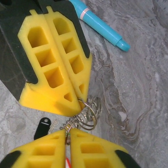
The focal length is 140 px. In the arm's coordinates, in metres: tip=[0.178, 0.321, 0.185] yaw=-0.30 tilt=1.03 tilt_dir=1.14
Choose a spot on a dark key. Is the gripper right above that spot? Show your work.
Dark key: at (42, 127)
Spot straight below the gripper: (46, 157)
Gap right in the image ≈ -0.012 m
Gap up in the image ≈ 0.050 m
Image right, in the arm's axes = (cos(yaw), sin(yaw)) = (cos(-0.30), sin(-0.30)) = (0.955, -0.296)
Image up, in the arm's axes = (-sin(yaw), cos(yaw)) = (0.296, 0.955)
Move = gap right × image right + gap up × image up = -0.012 × (0.955, -0.296) + 0.050 × (0.296, 0.955) = (0.003, 0.051) m
Target = tip + move = (0.178, 0.321) + (0.003, 0.051) = (0.181, 0.372) m
Length of the move = √(0.003² + 0.051²) = 0.051 m
Lined up (within 0.02 m)? 0.051 ≥ 0.02, so no
